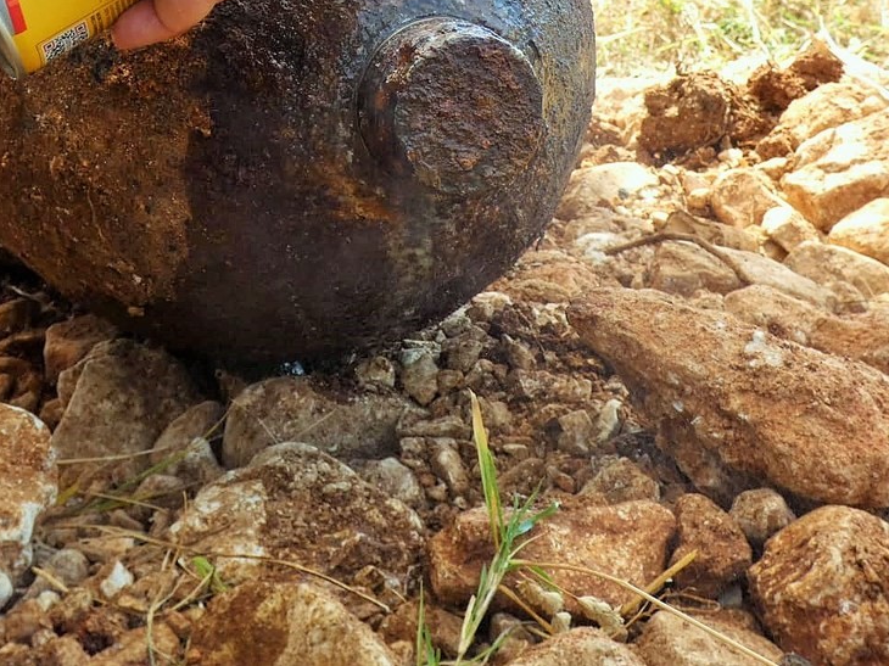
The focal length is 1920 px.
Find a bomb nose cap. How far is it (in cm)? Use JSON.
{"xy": [451, 107], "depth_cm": 67.6}
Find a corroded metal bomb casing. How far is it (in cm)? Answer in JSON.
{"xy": [242, 112], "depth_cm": 71.4}
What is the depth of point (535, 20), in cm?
74.1
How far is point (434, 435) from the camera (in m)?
0.787
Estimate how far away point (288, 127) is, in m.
0.711
